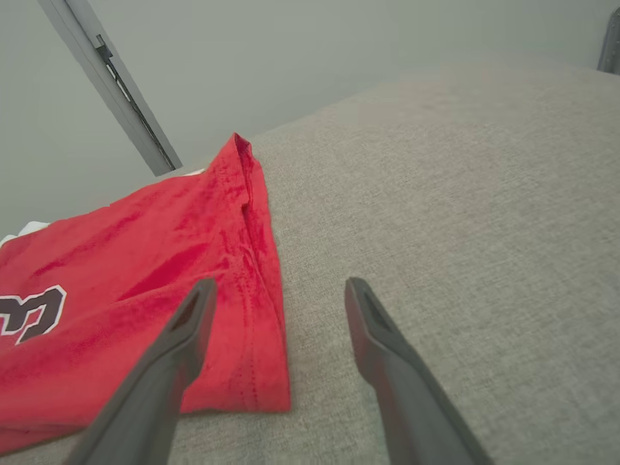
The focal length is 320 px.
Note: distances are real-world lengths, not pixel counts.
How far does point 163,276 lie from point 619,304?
21.1 cm

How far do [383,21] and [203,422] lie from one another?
67.8cm

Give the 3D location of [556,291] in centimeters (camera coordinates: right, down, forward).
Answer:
(9.6, 2.3, 13.2)

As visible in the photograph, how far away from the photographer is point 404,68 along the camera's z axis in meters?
0.652

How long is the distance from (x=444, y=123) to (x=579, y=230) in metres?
0.131

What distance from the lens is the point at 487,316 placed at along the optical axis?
0.131 meters

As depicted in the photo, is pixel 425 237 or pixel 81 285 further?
pixel 81 285

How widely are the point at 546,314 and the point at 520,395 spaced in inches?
1.37

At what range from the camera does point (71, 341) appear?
5.75 inches

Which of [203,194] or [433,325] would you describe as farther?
[203,194]

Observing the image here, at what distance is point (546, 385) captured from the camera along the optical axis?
0.108m

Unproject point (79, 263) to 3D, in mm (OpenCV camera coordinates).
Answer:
(-169, 22, 216)

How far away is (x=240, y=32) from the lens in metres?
0.550

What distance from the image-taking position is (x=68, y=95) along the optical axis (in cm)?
52.7

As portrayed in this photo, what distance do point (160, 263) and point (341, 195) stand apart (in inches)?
4.81

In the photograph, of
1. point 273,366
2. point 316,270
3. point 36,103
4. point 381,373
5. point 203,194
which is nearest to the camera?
point 381,373

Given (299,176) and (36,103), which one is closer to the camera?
(299,176)

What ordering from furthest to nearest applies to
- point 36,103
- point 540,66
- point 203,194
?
point 36,103 → point 540,66 → point 203,194

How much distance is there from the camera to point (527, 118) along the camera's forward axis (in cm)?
23.0

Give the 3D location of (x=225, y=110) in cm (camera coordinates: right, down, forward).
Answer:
(-16.2, -23.1, 61.2)

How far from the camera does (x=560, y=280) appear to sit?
0.442 ft

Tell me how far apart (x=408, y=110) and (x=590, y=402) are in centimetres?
24.1

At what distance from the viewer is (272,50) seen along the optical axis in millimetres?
578
